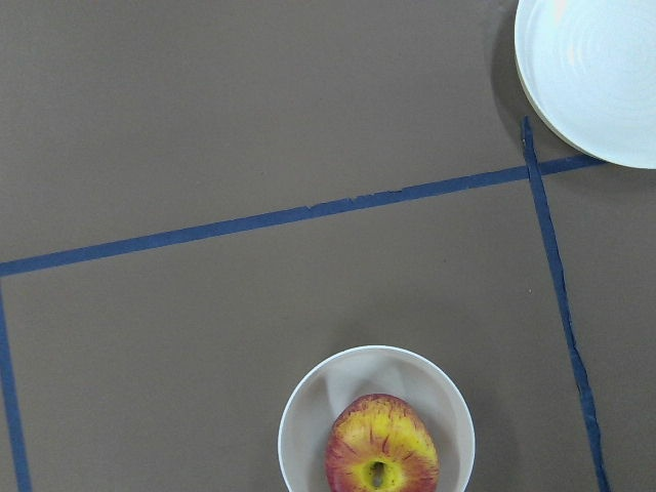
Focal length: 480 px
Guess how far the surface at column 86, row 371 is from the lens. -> The surface at column 86, row 371 lies at roughly 33.6 centimeters from the camera.
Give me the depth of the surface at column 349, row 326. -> From the lens, the surface at column 349, row 326 is about 33.7 centimeters away.
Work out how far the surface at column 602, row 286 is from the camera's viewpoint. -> The z-distance from the camera to the surface at column 602, row 286 is 33.7 centimeters.
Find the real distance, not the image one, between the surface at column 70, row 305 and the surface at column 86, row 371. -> The segment joining the surface at column 70, row 305 and the surface at column 86, row 371 has a length of 4.8 centimeters.
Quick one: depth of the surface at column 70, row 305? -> The depth at the surface at column 70, row 305 is 33.9 centimeters.
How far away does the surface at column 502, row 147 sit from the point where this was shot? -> By my estimate, the surface at column 502, row 147 is 34.6 centimeters from the camera.
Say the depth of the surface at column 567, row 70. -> The distance between the lens and the surface at column 567, row 70 is 34.5 centimeters.
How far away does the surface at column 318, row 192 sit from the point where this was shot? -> The z-distance from the camera to the surface at column 318, row 192 is 34.4 centimeters.
